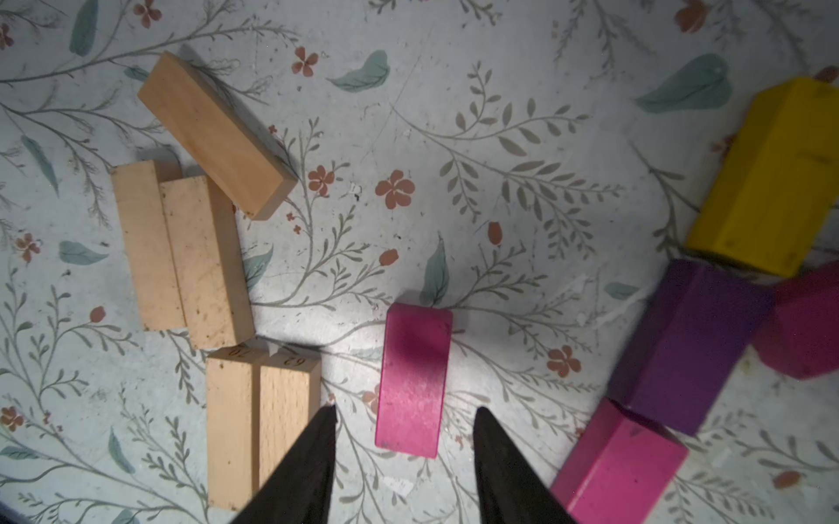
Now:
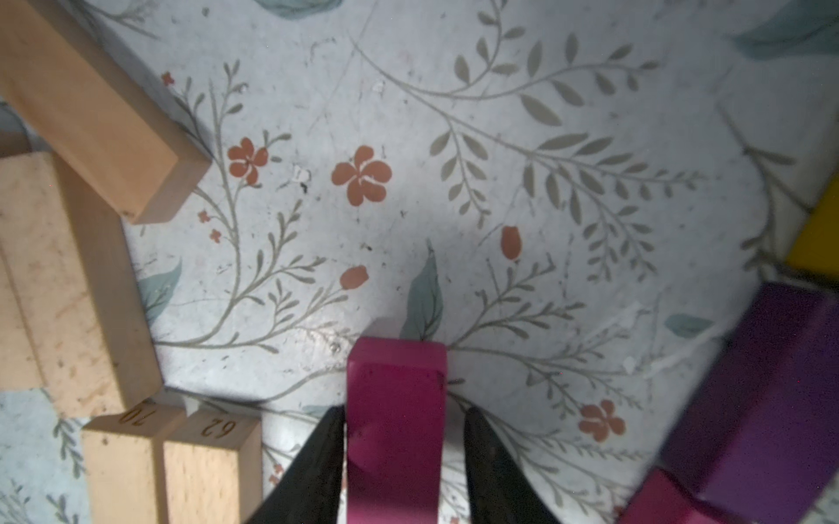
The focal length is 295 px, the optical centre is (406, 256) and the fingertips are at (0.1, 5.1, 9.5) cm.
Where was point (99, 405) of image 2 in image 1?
[220, 340]
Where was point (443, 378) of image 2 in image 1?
[450, 328]
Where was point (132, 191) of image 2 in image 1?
[253, 199]
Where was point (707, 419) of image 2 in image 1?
[633, 355]
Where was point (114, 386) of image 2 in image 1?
[231, 326]
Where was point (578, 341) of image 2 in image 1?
[544, 302]
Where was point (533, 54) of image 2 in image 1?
[506, 111]
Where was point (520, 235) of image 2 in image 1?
[501, 228]
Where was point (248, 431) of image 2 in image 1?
[314, 363]
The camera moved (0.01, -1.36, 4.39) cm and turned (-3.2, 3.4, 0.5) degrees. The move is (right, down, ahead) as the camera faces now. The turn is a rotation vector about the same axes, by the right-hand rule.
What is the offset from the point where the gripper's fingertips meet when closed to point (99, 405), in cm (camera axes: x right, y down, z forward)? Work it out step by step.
Same point in image 1: (220, 340)
Lens distortion: small
Corrected for the turn = (220, 340) rotated by (3.2, -3.4, -0.5) degrees = (198, 327)
Disparity in x = 198 - 99 = 99 px
Pixels from centre = 198 - 406 = -208 px
Depth = (focal length * move right - pixels from centre * move ahead) / disparity = (295 * 0.01 - (-208) * 4.39) / 99 = (2.95 - (-913.12)) / 99 = 916.07 / 99 = 9.3 cm
Right of the camera: about -9.7 cm
Down from the camera: about 4.4 cm
From the fingertips = (right, down, depth) - fingertips = (-9.7, 4.4, 9.3) - (0.1, 5.1, 9.5) = (-9.8, -0.7, -0.2) cm
Would the fingertips close on that exact spot? no
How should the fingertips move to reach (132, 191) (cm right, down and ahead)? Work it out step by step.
Same point in image 1: (253, 199)
Lens distortion: small
Corrected for the turn = (253, 199) rotated by (3.2, -3.4, -0.5) degrees = (227, 181)
Disparity in x = 227 - 132 = 95 px
Pixels from centre = 227 - 406 = -179 px
Depth = (focal length * move right - pixels from centre * move ahead) / disparity = (295 * 0.01 - (-179) * 4.39) / 95 = (2.95 - (-785.81)) / 95 = 788.76 / 95 = 8.3 cm
Right of the camera = (x - centre x) * depth / focal length = (132 - 406) * 8.3 / 295 = -7.7 cm
Down from the camera = (y - centre y) * depth / focal length = (191 - 256) * 8.3 / 295 = -1.8 cm
From the fingertips = (right, down, depth) - fingertips = (-7.7, -1.8, 8.3) - (0.1, 5.1, 9.5) = (-7.8, -6.9, -1.2) cm
Would the fingertips close on that exact spot? no
